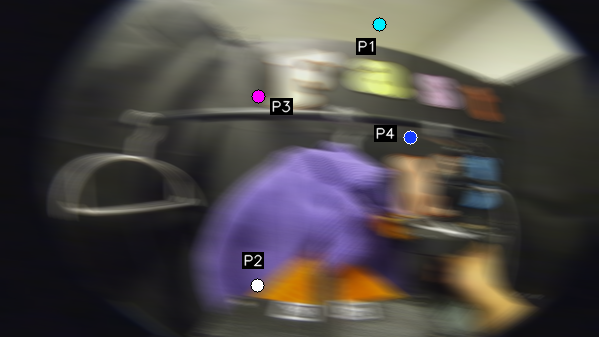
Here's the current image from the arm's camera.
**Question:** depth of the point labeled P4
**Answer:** 655 mm

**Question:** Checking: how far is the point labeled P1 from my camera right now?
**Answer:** 1362 mm

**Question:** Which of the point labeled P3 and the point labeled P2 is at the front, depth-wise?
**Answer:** The point labeled P2

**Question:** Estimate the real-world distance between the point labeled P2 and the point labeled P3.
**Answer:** 784 mm

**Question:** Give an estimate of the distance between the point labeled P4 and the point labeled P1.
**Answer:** 1858 mm

